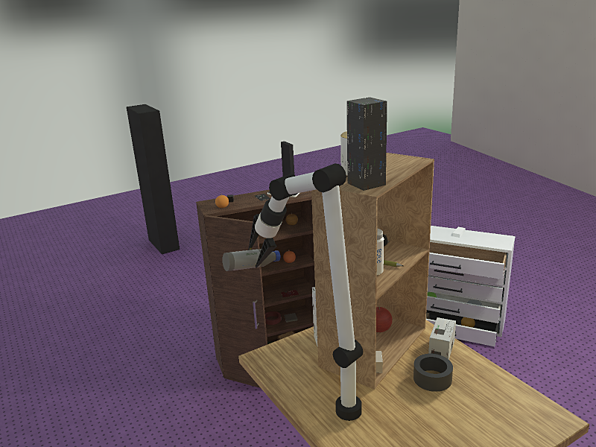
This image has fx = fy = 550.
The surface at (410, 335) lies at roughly one hundred seventy-six centimetres from the camera.
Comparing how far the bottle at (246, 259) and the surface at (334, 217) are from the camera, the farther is the bottle at (246, 259).
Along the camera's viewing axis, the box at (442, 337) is one hundred sixty-two centimetres out.
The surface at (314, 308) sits one hundred seventy-one centimetres from the camera.
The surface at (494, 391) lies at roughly one hundred fifty-one centimetres from the camera.
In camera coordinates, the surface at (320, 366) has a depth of one hundred sixty-four centimetres.
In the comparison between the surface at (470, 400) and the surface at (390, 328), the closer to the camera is the surface at (470, 400).
